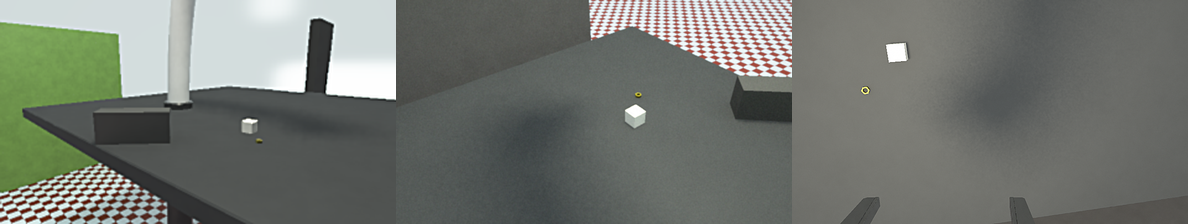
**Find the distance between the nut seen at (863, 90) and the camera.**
It's about 415 mm away.

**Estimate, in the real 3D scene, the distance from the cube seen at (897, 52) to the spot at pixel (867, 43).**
Straight line: 48 mm.

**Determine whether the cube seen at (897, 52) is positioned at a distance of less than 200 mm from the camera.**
no

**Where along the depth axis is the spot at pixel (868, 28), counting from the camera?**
It's 398 mm away.

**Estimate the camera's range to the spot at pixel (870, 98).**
It's 422 mm away.

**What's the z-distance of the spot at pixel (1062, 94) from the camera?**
About 465 mm.

